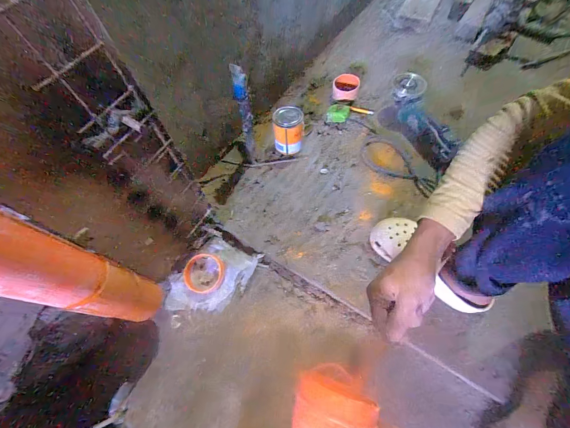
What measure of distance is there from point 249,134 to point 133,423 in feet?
2.29

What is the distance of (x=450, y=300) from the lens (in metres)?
0.55

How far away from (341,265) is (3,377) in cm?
74.0

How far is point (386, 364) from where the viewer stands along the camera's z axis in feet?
1.80

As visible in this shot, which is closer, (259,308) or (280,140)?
(259,308)

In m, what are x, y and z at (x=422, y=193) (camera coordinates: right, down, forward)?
(0.350, -0.051, 0.668)

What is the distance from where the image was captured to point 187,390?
0.55m

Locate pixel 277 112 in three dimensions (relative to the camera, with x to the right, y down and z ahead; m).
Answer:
(-0.019, -0.270, 0.703)

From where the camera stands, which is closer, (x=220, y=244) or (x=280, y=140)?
(x=220, y=244)

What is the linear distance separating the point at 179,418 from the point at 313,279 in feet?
1.28

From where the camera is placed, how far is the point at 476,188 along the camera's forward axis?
1.147 ft

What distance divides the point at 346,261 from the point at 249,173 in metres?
0.35

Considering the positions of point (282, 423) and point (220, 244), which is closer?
point (282, 423)

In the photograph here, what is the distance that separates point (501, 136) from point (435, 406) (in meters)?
0.50

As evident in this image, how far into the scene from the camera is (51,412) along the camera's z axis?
54.5 cm

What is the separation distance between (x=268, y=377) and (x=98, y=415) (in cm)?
38.6

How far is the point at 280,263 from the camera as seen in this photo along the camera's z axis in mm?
635

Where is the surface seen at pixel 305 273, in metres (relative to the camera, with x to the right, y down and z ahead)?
(0.049, 0.141, 0.625)

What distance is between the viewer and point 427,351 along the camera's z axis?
0.54m

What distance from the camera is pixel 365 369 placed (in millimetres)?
550

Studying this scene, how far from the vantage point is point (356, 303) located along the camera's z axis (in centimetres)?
58.7
